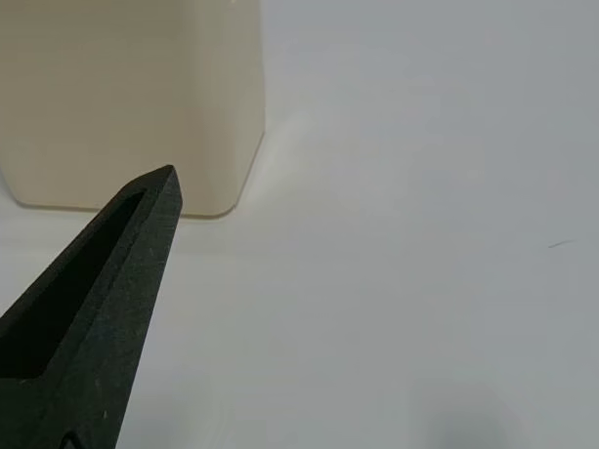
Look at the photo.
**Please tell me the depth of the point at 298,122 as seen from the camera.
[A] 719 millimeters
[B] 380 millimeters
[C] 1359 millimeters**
B

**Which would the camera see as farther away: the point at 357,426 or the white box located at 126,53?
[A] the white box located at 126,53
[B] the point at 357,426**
A

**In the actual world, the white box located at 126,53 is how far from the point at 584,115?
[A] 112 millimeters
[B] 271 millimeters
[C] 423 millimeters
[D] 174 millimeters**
B

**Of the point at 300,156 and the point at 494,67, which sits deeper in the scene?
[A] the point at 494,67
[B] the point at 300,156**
A

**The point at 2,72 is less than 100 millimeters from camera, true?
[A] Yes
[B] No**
B

